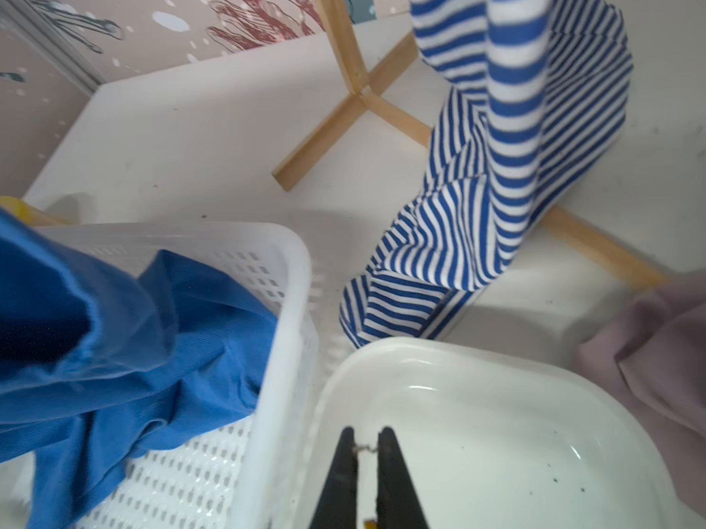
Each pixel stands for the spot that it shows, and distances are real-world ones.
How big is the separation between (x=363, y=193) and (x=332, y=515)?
28.3cm

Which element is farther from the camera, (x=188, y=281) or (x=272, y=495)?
(x=188, y=281)

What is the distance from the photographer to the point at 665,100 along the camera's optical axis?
25.6cm

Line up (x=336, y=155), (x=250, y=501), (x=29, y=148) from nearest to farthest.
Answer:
(x=250, y=501), (x=336, y=155), (x=29, y=148)

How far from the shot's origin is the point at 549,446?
187 millimetres

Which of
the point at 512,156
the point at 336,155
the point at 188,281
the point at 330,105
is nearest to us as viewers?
the point at 512,156

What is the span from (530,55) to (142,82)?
74.8 centimetres

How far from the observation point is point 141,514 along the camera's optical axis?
256 mm

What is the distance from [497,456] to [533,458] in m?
0.02

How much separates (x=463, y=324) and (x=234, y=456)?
8.03 inches

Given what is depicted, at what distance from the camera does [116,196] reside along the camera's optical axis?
0.48 meters

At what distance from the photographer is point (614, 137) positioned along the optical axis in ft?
0.84

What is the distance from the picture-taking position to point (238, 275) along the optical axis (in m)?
0.24

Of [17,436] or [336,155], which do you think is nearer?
[17,436]

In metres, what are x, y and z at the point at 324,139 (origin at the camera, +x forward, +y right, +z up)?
(0.360, -0.031, 0.133)

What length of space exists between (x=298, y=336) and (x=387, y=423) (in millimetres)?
107

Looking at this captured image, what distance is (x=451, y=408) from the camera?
214 millimetres

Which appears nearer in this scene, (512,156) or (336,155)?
(512,156)

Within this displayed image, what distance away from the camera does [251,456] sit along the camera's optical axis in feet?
0.46

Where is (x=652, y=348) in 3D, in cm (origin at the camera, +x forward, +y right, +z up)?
(16.4, 16.1, -4.2)

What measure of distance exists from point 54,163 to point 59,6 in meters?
0.27

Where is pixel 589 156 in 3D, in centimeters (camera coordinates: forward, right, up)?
(25.5, 19.6, 8.3)

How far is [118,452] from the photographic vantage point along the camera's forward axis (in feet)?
0.85
